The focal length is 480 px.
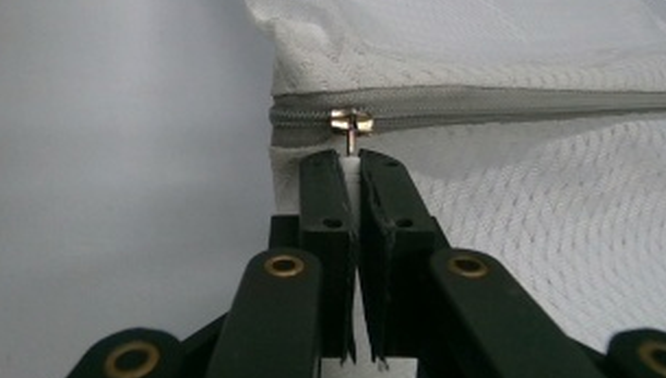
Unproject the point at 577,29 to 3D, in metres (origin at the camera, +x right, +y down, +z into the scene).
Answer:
(0.157, -0.103, 0.310)

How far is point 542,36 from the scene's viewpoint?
0.283m

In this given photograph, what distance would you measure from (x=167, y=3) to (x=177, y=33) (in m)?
0.020

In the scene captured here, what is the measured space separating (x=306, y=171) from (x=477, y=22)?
205mm

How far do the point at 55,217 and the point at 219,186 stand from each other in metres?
0.043

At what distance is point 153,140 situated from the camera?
0.446 feet

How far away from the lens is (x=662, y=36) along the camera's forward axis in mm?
361

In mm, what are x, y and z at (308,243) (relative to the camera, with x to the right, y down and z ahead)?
(-4, 9, 79)

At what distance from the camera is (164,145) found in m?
0.136

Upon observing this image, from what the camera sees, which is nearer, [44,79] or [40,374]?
[40,374]

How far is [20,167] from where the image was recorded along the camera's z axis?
0.116 metres

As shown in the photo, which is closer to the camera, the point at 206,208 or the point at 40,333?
the point at 40,333

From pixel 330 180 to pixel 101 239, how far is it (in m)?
0.060

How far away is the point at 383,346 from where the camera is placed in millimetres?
81

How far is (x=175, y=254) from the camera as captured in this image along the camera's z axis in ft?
0.385

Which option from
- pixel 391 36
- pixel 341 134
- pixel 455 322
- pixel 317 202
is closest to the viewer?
pixel 455 322

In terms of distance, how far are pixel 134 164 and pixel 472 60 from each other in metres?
0.170

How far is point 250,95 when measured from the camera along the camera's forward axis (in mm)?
163

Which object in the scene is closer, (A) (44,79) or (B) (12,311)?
(B) (12,311)

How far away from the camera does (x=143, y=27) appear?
0.540 feet

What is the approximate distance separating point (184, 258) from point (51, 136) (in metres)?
0.052

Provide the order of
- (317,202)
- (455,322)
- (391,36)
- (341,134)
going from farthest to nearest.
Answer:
(391,36)
(341,134)
(317,202)
(455,322)

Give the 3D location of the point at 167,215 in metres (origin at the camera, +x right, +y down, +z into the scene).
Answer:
(-0.044, 0.007, 0.123)
